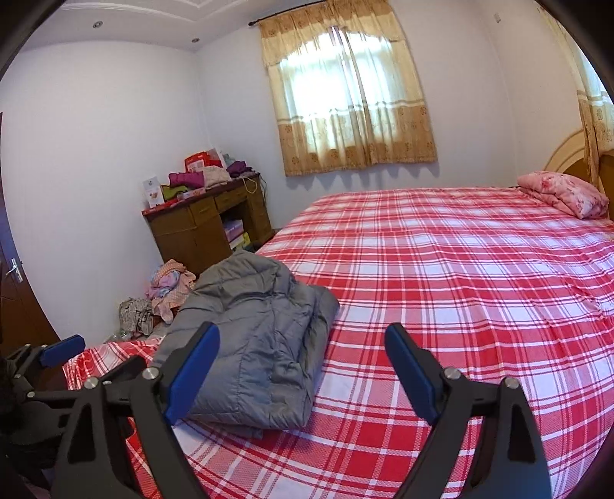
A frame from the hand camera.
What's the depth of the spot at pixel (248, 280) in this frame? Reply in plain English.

The photo places the spot at pixel (248, 280) at a depth of 433 mm.

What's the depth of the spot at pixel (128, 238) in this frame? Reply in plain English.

The photo places the spot at pixel (128, 238) at a depth of 1467 mm.

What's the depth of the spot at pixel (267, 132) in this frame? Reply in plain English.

The photo places the spot at pixel (267, 132) at a depth of 2116 mm.

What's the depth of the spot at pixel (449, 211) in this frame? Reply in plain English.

The photo places the spot at pixel (449, 211) at a depth of 789 mm.

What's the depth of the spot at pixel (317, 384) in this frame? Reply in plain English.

The photo places the spot at pixel (317, 384) at a depth of 303 mm.

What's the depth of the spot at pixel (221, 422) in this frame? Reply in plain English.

The photo places the spot at pixel (221, 422) at a depth of 229 mm.

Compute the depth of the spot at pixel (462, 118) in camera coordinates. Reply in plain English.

The camera is separated from the spot at pixel (462, 118) by 1424 mm.

